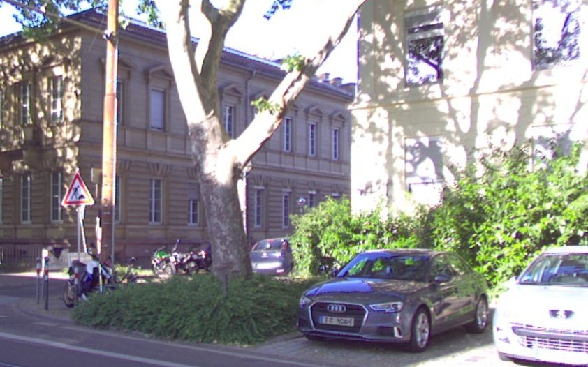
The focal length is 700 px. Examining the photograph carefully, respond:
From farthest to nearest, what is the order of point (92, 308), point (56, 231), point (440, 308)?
1. point (56, 231)
2. point (92, 308)
3. point (440, 308)

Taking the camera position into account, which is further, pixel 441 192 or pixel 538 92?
pixel 538 92

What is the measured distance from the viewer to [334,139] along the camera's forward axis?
4672 centimetres

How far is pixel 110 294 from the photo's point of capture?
12.0 metres

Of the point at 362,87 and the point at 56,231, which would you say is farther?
the point at 56,231

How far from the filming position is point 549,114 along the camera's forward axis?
20.5m

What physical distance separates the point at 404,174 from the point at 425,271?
9.68 meters

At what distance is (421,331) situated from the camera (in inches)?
394

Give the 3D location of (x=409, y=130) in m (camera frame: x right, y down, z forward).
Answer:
(3.31, -1.55, 22.28)

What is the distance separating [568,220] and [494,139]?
5.29m

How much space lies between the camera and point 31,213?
3044 cm

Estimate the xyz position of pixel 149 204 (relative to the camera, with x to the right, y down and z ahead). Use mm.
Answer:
(-6688, 913, 31786)

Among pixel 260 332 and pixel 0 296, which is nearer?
pixel 260 332

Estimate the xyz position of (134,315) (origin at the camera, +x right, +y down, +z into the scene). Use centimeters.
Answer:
(-261, 211, 1115)

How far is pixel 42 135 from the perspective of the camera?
97.6 feet

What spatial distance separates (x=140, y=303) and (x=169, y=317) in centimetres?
78

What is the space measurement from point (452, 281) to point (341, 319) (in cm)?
193

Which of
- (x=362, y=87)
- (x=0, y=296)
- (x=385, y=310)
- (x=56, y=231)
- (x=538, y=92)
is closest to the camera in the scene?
(x=385, y=310)

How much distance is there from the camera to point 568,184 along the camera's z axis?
1648cm

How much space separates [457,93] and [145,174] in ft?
50.2

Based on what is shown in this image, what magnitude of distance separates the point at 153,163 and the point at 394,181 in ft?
44.9

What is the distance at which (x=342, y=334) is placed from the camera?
9.82 meters

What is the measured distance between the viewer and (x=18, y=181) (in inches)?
1212
